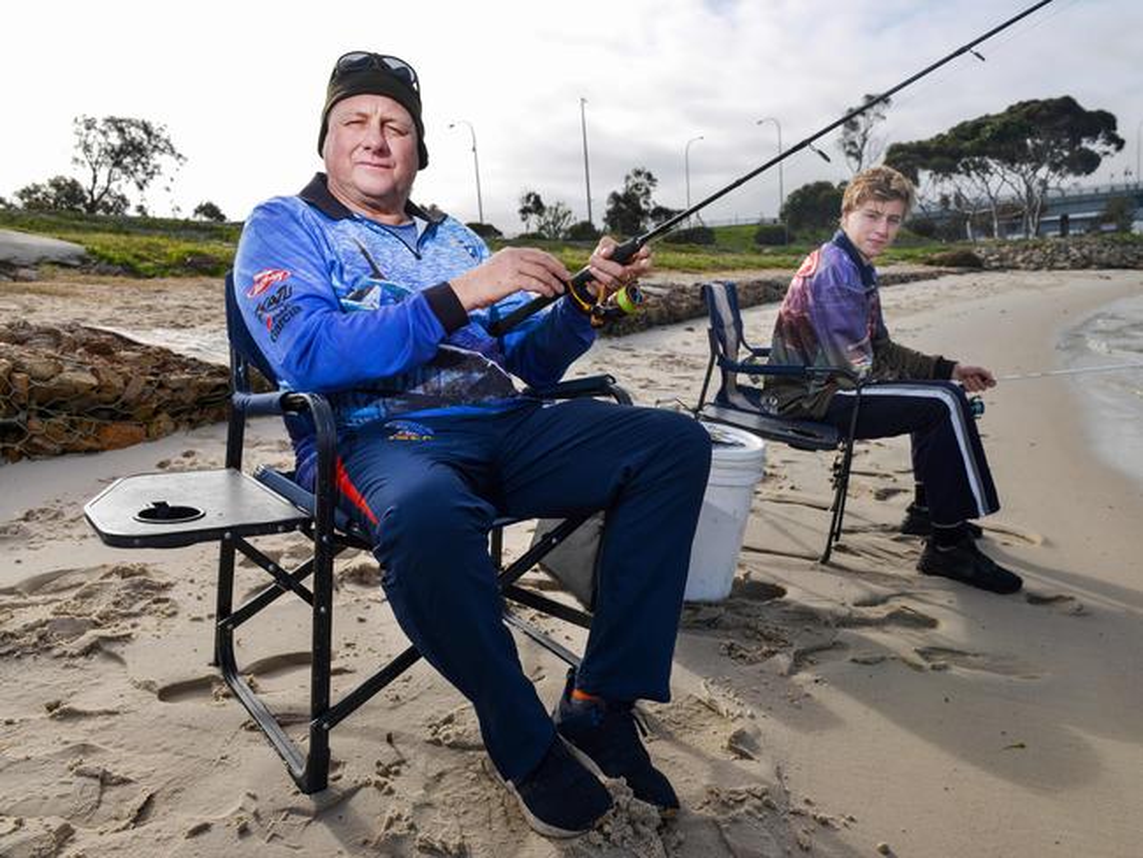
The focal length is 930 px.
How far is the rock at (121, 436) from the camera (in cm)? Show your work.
Opposite edges: (98, 440), (144, 429)
Physical span ≈ 22.8 cm
Span in the image = √((144 - 98)² + (440 - 429)²) = 47 px
Distance = focal length × physical span / span in the image = 930 × 22.8 / 47 = 451.1 cm
